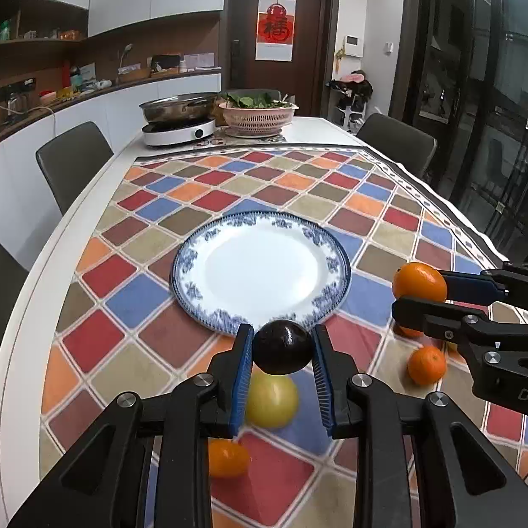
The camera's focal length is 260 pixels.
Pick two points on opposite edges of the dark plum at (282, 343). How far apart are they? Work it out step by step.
Actual size ≈ 2.5 cm
Edges: (282, 319), (282, 375)
Size in pixels = 375 - 319 = 56 px
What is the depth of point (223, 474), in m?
0.141
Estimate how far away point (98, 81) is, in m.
1.266
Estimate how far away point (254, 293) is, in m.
0.293
